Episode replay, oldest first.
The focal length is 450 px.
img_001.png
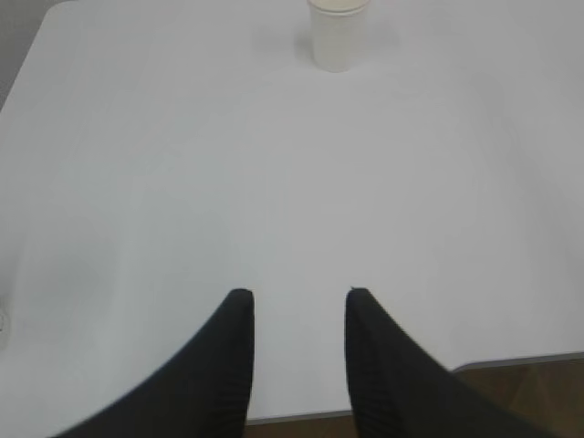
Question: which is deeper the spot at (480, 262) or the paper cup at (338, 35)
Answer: The paper cup at (338, 35) is the farther one.

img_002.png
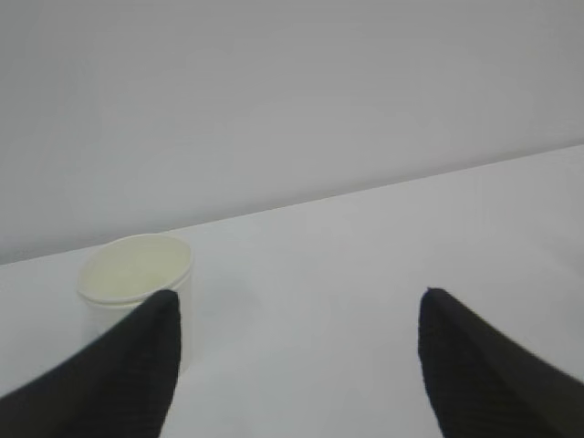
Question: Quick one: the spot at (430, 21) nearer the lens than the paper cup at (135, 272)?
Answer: No

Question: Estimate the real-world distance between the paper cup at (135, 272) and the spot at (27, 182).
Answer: Straight line: 0.203 m.

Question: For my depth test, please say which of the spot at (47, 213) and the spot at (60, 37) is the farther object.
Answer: The spot at (47, 213), by depth.

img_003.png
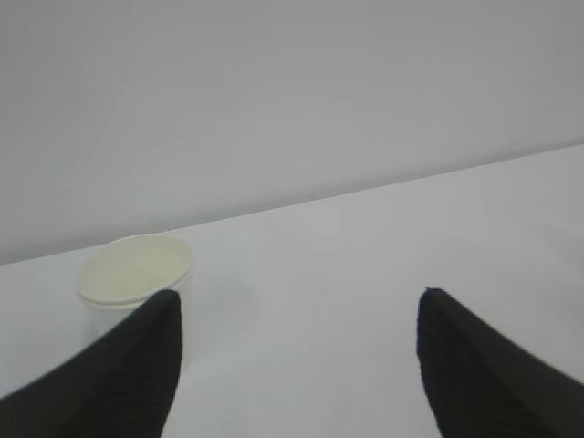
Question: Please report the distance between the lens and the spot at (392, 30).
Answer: The depth is 0.494 m.

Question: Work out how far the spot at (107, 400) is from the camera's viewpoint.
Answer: Around 0.078 m.

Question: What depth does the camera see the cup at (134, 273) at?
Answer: Roughly 0.309 m.

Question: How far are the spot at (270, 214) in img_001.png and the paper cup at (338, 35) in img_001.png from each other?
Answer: The distance is about 0.228 m.

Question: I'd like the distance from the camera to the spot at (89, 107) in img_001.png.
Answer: 0.527 m, roughly.

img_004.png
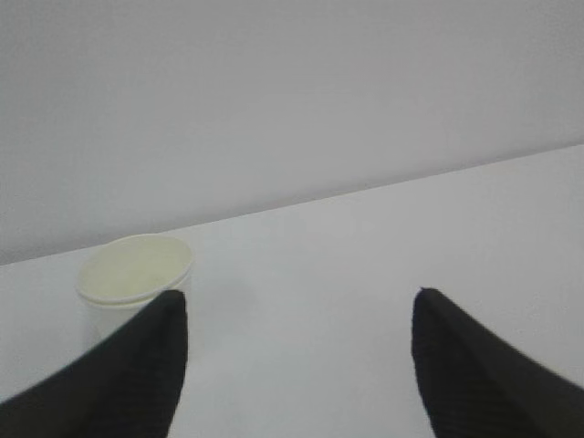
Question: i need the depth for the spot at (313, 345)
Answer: Maybe 0.344 m.

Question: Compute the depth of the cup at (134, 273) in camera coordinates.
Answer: Somewhere near 0.309 m.

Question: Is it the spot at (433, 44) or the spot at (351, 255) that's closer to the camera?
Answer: The closer one is the spot at (351, 255).

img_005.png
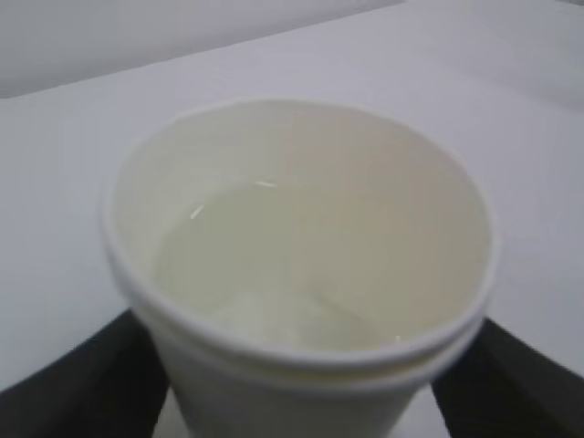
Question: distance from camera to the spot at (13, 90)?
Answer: Its depth is about 0.317 m.

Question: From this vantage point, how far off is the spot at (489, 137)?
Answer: 0.298 m.

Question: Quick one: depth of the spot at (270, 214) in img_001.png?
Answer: About 0.432 m from the camera.

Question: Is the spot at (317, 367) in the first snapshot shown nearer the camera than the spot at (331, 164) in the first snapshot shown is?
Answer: Yes

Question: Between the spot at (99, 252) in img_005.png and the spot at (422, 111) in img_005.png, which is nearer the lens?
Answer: Pretty sure it's the spot at (99, 252) in img_005.png.

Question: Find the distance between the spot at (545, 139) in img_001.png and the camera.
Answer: Around 0.485 m.

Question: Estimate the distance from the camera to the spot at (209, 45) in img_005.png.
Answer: Looks like 0.415 m.

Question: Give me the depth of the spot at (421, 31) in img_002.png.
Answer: The camera is 0.509 m from the spot at (421, 31) in img_002.png.

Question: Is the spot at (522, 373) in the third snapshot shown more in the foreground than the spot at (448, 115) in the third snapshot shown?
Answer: Yes

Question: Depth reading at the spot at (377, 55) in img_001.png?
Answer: That's 0.578 m.

